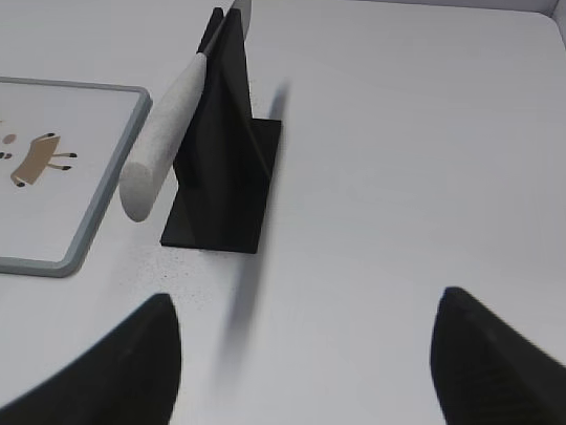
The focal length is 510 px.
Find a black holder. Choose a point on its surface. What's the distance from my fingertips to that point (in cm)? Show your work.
Where the fingertips would meet: at (309, 333), depth ≈ 12.1 cm
Black holder: at (223, 150), depth ≈ 40.3 cm
Ahead = object depth - fingertip depth = 40.3 - 12.1 = 28.2 cm
Right of the fingertips ≈ -7.0 cm
Down from the fingertips ≈ -8.4 cm
Straight-line distance = √(ahead² + right² + down²) = √(28.2² + (-7.0)² + (-8.4)²) = 30.2 cm
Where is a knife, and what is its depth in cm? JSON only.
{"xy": [167, 134], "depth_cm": 29.2}
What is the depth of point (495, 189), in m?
0.468
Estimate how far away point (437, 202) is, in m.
0.458
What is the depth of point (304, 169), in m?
0.478
